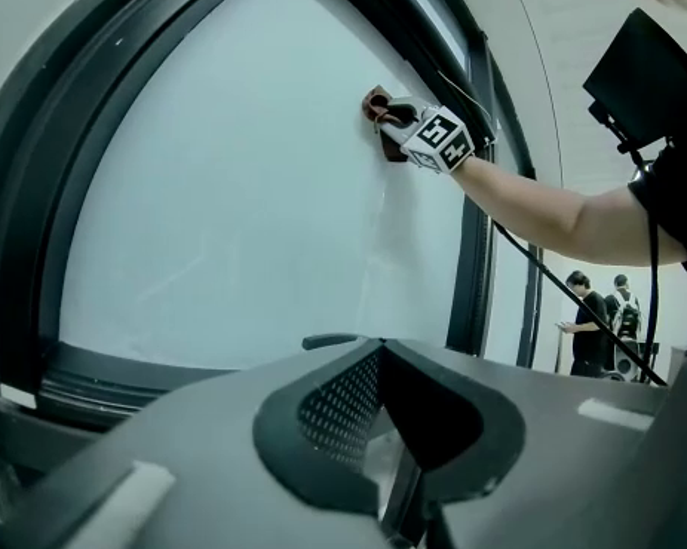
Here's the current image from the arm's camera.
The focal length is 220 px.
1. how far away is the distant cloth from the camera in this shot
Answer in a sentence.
It's roughly 34.4 cm from the lens.
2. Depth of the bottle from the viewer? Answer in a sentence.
I'd need a view that shows the bottle, and this one doesn't.
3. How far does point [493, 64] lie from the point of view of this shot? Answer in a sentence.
The depth is 82.7 cm.
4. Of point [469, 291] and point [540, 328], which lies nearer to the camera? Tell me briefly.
Point [469, 291], I think.
